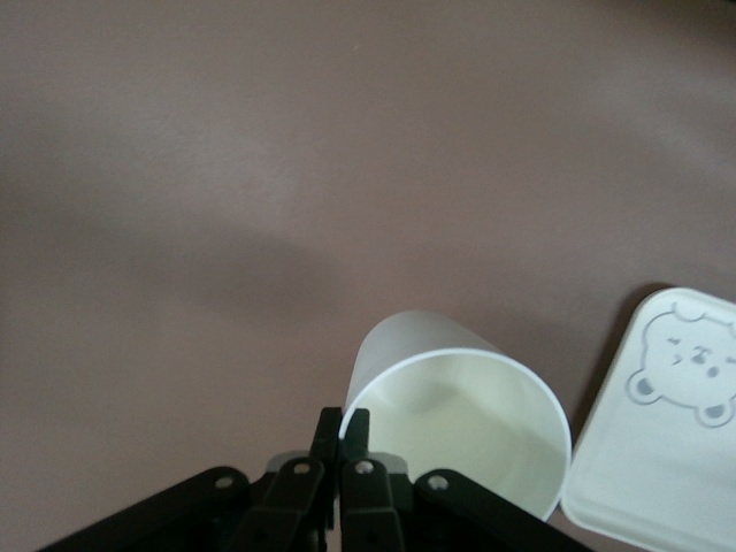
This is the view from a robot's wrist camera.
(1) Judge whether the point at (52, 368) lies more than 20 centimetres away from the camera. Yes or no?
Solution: Yes.
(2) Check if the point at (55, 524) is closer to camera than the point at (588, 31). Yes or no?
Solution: No.
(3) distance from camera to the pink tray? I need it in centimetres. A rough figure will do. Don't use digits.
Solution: Not in view.
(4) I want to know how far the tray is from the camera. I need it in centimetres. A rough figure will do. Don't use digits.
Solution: Thirty-eight centimetres.
